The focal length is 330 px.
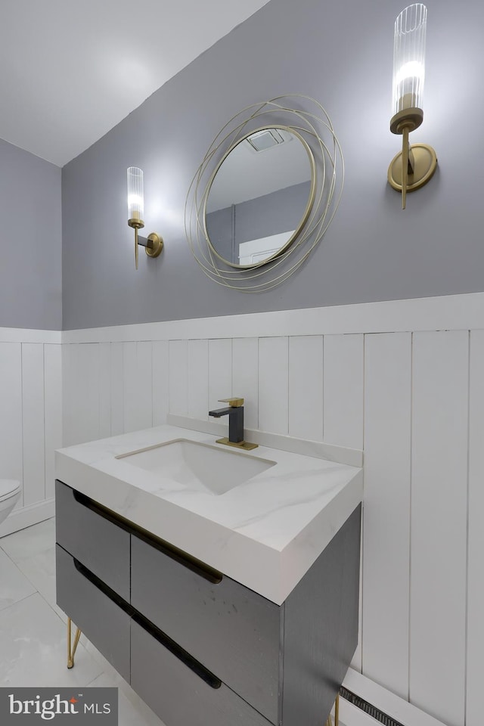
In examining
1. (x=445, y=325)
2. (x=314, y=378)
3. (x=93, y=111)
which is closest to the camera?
(x=445, y=325)

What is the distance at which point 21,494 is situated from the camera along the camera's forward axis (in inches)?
78.7

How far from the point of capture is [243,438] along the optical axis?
3.95 ft

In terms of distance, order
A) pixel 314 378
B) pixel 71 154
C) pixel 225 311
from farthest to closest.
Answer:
pixel 71 154, pixel 225 311, pixel 314 378

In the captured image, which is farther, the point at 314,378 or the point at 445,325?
the point at 314,378

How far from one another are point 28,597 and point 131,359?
45.5 inches

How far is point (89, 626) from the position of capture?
3.31ft

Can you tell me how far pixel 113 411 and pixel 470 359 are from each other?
1.62 m

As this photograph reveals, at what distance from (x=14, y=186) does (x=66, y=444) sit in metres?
1.61

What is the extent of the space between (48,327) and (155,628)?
188 cm

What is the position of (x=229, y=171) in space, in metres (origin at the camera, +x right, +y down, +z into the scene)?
(-0.05, -0.72, 1.24)

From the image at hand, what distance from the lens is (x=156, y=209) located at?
5.04 feet

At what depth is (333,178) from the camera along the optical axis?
3.32 ft

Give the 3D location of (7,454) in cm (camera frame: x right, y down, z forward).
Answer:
(-138, 54, 195)

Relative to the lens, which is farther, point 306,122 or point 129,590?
point 306,122

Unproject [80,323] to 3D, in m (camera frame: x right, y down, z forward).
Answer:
(-0.99, -0.24, 2.03)

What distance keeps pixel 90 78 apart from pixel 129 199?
61 cm

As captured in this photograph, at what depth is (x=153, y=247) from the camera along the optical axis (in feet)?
4.98

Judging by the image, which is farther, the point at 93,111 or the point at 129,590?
the point at 93,111

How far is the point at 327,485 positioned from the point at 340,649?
0.45m

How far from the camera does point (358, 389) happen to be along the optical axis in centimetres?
97

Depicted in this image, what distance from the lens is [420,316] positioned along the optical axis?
2.87 feet

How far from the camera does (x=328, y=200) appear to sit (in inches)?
40.3
